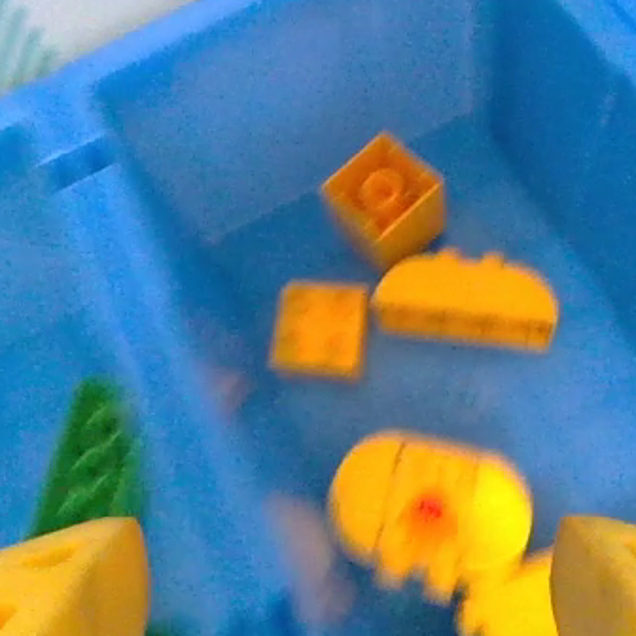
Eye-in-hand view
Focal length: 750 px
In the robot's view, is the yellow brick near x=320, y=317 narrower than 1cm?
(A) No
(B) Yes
(A)

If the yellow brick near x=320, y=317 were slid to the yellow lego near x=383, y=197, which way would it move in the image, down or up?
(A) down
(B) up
(B)

